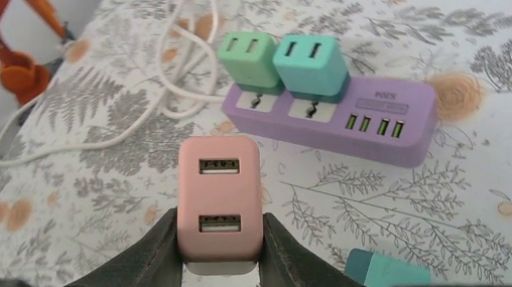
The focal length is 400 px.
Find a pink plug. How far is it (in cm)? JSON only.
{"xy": [220, 200], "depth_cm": 12.0}
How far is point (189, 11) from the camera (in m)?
0.465
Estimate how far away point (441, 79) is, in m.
0.288
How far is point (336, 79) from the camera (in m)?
0.266
